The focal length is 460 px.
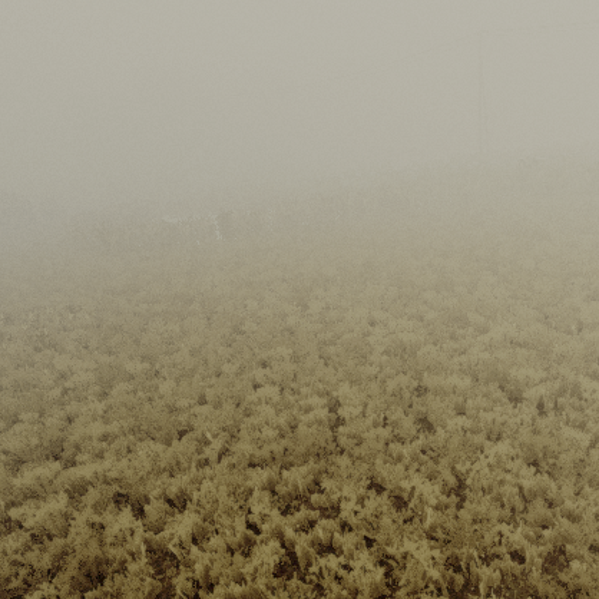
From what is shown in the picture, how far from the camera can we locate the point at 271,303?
15.4 meters

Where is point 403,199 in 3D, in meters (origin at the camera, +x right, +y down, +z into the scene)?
(6.66, -6.15, 29.04)

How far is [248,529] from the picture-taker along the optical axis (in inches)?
237

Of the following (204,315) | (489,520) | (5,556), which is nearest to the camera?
(489,520)

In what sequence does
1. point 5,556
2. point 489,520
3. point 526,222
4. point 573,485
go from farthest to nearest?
1. point 526,222
2. point 5,556
3. point 573,485
4. point 489,520

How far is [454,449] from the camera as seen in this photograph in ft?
21.5

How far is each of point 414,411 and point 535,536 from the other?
318cm

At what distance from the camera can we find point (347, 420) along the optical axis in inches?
327

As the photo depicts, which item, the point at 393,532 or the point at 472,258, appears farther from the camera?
the point at 472,258

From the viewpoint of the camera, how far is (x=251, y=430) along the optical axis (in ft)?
26.0

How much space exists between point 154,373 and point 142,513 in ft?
14.7

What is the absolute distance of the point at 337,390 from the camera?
946cm

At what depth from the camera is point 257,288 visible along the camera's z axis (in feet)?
52.8

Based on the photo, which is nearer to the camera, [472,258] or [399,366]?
[399,366]

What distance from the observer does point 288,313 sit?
1388 cm

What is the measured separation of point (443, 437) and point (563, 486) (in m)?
2.06

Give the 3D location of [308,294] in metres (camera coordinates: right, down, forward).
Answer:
(0.38, -0.11, 15.47)

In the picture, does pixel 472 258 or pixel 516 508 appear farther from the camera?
pixel 472 258
